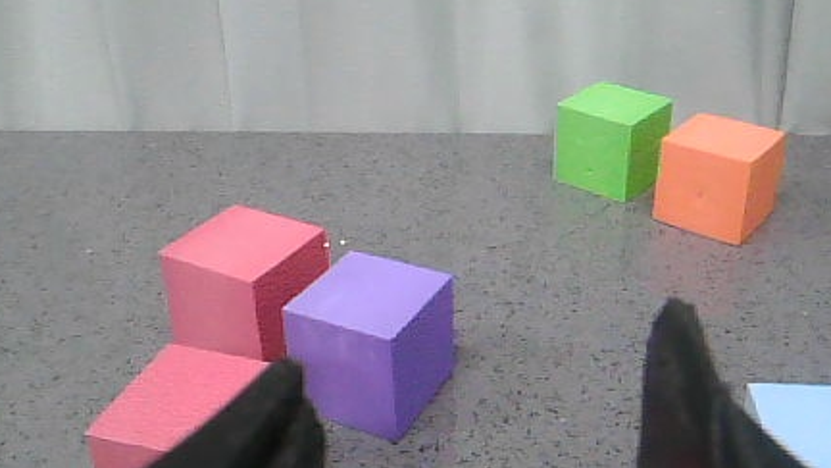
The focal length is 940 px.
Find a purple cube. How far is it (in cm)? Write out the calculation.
Location: (370, 328)
Opposite edges: (345, 424), (388, 260)
Size in the image = sqrt((388 - 345)**2 + (424 - 260)**2) = 170 px
Physical size ~ 8.2 cm
Distance = focal length * physical size / size in the image = 940 * 8.2 / 170 = 45.3 cm
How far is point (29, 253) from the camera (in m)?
0.608
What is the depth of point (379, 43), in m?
0.748
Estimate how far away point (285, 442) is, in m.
0.100
